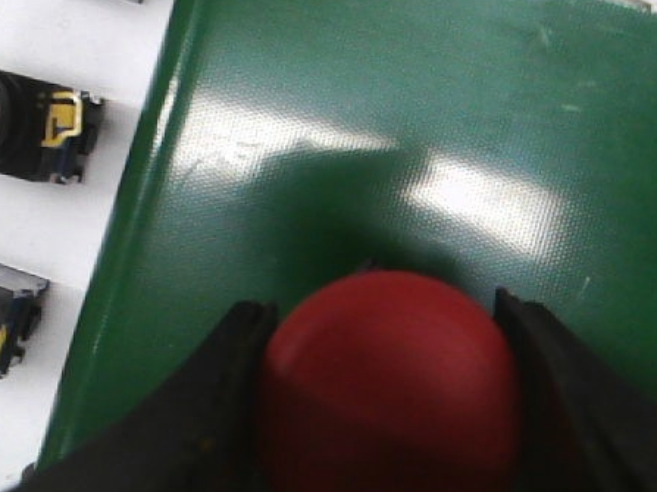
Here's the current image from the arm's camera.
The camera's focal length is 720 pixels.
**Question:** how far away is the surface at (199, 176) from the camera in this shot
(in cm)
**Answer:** roughly 17.3 centimetres

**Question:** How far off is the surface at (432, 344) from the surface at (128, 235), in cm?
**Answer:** roughly 9.7 centimetres

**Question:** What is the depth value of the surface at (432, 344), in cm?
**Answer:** roughly 10.3 centimetres

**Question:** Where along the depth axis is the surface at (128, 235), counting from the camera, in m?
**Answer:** roughly 0.176 metres

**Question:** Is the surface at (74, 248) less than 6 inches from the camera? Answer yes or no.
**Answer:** no

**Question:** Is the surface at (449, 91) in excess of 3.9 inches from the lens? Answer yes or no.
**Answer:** yes

